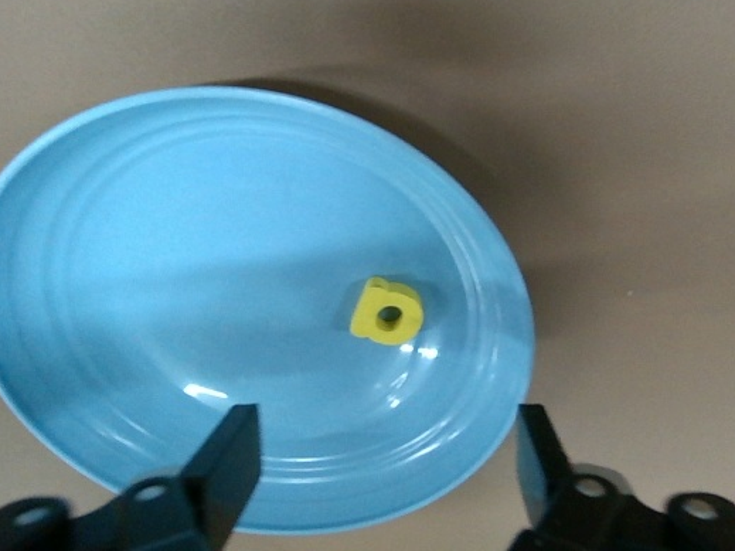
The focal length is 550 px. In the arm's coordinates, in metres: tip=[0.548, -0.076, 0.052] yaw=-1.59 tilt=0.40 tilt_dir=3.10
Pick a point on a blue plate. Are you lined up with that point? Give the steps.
Blue plate: at (174, 252)
Spot straight below the gripper: (396, 323)
Offset right in the picture: about -0.080 m
Offset up in the picture: about 0.028 m
Picture right, in the arm's axes = (cos(yaw), sin(yaw)) = (cos(-1.59), sin(-1.59)) = (-0.019, -1.000)
Picture up, in the arm's axes = (-sin(yaw), cos(yaw)) = (1.000, -0.019)
Move = offset right * picture right + offset up * picture up = -0.080 * (-0.019, -1.000) + 0.028 * (1.000, -0.019) = (0.030, 0.079) m
Target = tip + move = (0.548, -0.076) + (0.030, 0.079) = (0.578, 0.003) m
Distance to move = sqrt(0.030^2 + 0.079^2) = 0.085 m
Lined up (within 0.02 m)? 0.085 >= 0.02, so no
